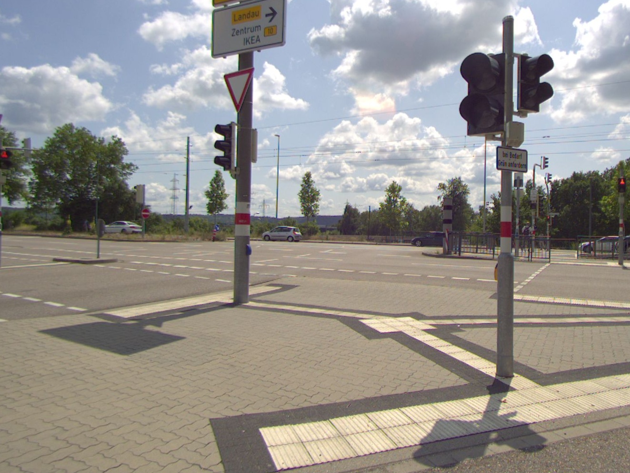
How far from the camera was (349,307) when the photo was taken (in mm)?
8403

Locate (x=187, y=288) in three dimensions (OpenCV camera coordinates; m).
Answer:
(-2.68, 1.07, 10.42)

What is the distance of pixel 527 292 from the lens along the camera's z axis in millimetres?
9713

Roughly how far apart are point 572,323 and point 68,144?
73.0 metres

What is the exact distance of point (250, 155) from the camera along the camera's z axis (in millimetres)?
9074

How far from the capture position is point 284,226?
167 feet

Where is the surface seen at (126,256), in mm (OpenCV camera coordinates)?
(-6654, 692, 17711)

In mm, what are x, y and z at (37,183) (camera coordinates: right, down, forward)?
(-37927, -7101, 69528)

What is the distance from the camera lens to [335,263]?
1543cm

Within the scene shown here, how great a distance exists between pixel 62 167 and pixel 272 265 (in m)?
68.3

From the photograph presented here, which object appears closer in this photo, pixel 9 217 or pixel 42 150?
pixel 42 150

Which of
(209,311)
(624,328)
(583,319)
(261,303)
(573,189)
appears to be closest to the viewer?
(624,328)

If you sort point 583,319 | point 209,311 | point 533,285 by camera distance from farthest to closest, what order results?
point 533,285 → point 209,311 → point 583,319

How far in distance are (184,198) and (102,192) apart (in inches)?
472

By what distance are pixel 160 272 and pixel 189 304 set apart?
4.71 metres

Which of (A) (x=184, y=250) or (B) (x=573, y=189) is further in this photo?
(B) (x=573, y=189)

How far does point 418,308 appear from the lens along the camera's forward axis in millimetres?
7851

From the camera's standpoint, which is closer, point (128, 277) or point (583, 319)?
point (583, 319)

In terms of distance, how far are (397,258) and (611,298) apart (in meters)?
9.29

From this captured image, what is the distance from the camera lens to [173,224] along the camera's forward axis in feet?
214

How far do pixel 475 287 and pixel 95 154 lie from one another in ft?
229

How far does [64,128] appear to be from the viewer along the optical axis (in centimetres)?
7017

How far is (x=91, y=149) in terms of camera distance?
69.6 metres
